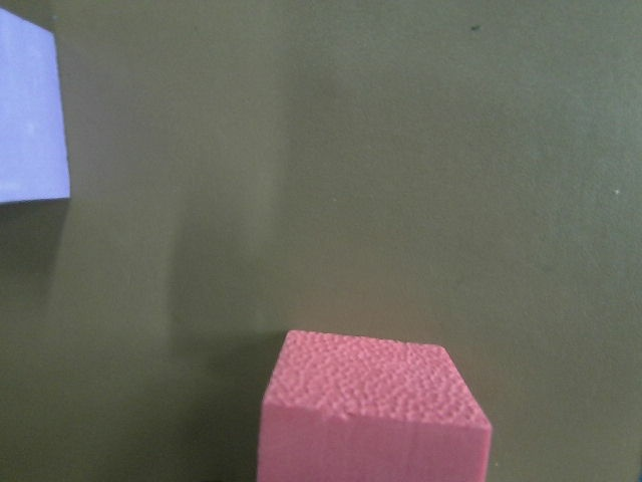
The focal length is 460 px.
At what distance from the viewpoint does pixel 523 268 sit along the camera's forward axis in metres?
0.177

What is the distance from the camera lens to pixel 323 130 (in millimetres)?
173

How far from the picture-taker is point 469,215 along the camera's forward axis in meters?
0.175

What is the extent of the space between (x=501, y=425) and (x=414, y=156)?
4.41 inches

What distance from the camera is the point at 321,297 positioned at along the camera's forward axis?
181 mm

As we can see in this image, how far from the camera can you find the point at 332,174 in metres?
0.175

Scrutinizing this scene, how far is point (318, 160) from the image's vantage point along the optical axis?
175 millimetres

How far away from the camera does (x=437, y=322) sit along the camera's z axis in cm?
18.0

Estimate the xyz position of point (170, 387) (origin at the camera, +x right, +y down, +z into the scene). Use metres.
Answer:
(-0.062, 0.060, 0.188)

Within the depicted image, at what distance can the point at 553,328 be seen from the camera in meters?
0.179

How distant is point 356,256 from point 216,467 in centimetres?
10.5

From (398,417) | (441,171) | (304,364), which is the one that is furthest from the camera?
(441,171)

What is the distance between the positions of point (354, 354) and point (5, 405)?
0.149 meters

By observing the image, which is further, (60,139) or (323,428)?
(60,139)

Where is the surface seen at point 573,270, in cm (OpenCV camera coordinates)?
(9.5, 1.2, 17.6)

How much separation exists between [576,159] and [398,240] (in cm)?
7.1

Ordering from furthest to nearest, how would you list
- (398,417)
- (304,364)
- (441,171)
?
(441,171) → (304,364) → (398,417)

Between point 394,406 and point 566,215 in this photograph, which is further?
point 566,215

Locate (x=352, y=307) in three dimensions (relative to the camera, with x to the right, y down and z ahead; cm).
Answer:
(1.2, 2.7, 18.1)

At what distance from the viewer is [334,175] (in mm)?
175

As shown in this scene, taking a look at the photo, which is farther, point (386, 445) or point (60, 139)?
point (60, 139)

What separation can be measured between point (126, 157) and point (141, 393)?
3.73 inches

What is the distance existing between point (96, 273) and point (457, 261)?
14.1 cm
